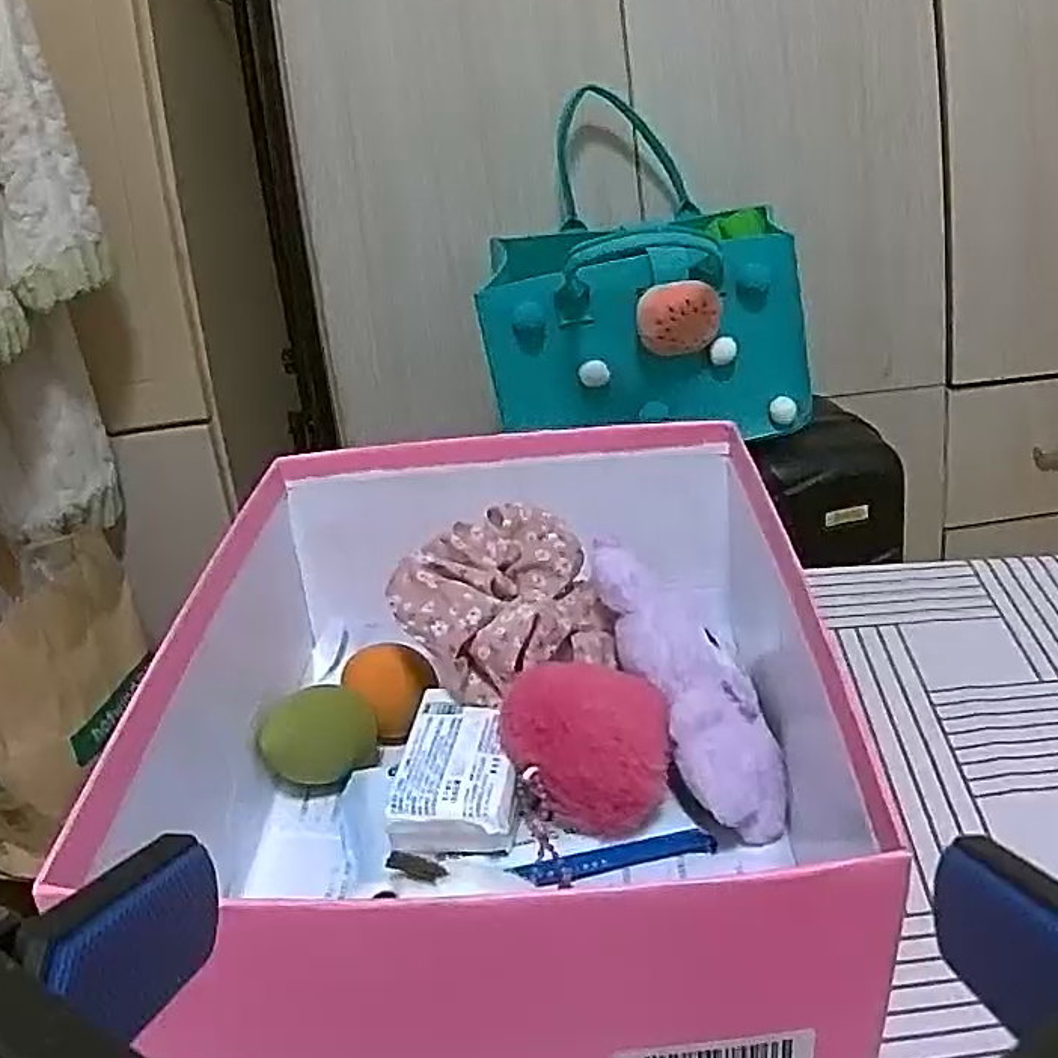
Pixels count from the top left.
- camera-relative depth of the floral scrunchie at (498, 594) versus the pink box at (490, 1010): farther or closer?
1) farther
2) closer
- 1
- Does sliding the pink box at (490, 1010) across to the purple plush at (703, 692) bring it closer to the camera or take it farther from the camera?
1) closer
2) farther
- 2
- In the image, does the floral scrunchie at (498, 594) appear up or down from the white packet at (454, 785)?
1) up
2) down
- 1
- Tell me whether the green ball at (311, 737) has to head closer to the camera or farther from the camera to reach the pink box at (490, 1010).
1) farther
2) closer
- 2
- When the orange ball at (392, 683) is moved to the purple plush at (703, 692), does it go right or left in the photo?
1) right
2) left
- 1
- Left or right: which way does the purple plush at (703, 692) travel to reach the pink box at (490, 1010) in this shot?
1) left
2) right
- 1
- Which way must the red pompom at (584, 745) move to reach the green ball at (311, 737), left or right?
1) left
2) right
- 1
